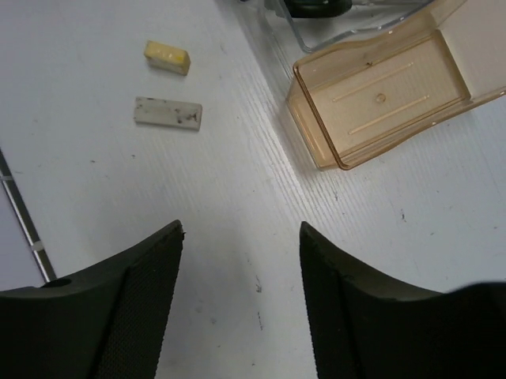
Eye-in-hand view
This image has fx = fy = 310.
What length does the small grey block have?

around 5.5 cm

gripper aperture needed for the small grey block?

around 2.1 cm

